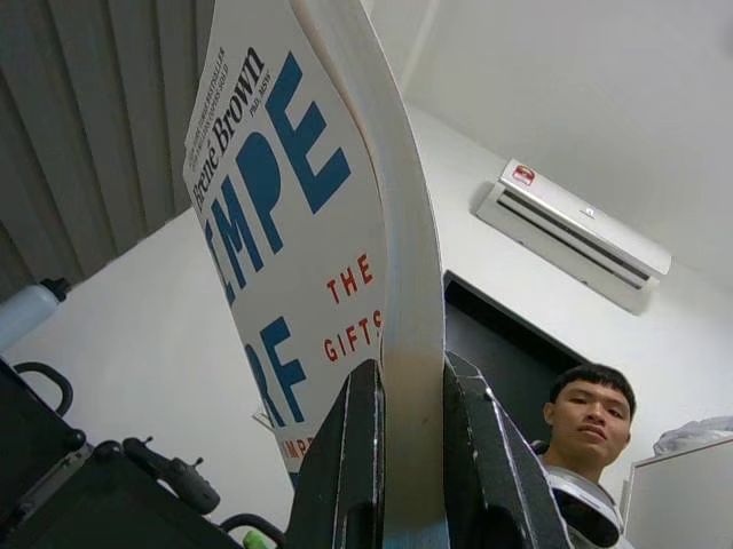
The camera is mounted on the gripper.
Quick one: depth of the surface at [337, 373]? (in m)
Looks like 0.155 m.
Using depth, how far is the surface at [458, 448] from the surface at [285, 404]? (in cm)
Straight line: 12.5 cm.
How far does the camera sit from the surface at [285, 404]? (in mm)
It's about 193 mm away.
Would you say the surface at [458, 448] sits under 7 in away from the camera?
yes
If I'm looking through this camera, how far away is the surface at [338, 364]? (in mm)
The depth is 154 mm.
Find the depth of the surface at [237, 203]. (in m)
It's 0.193 m away.
